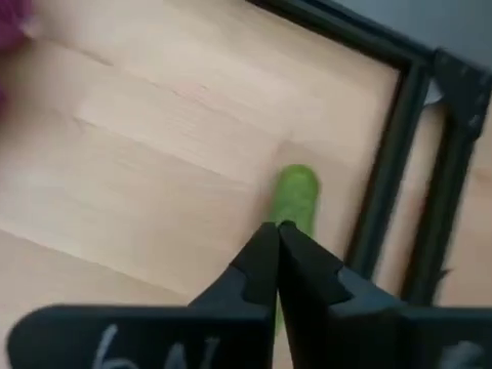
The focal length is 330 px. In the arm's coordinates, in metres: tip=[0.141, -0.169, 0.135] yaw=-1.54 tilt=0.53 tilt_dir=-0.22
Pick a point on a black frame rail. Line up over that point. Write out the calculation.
Black frame rail: at (423, 65)
Going straight down, the gripper lands at: (229, 237)
Gap right in the picture ≈ 0.163 m
Gap up in the picture ≈ 0.146 m
Picture right, in the arm's axes = (cos(yaw), sin(yaw)) = (cos(-1.54), sin(-1.54)) = (0.031, -1.000)
Picture up, in the arm's axes = (-sin(yaw), cos(yaw)) = (1.000, 0.031)
Move = gap right * picture right + gap up * picture up = 0.163 * (0.031, -1.000) + 0.146 * (1.000, 0.031) = (0.151, -0.158) m
Target = tip + move = (0.141, -0.169) + (0.151, -0.158) = (0.292, -0.327) m
Length of the move = sqrt(0.151^2 + (-0.158)^2) = 0.219 m
Already lined up (within 0.02 m)? 0.219 >= 0.02, so no
